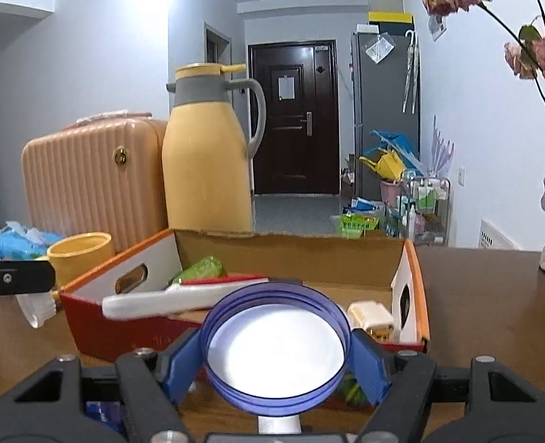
the point at (x=137, y=39) observed depth: 2.6 m.
distance camera to the point at (x=361, y=192): 3.1 m.
measured distance the blue-rimmed lid at (x=275, y=346) to the point at (x=357, y=210): 2.9 m.
camera depth of the point at (x=177, y=367): 0.1 m.
estimated depth of the point at (x=21, y=190): 3.2 m.
the point at (x=357, y=210) depth estimate: 2.9 m.
the point at (x=126, y=81) distance from lens: 2.7 m.
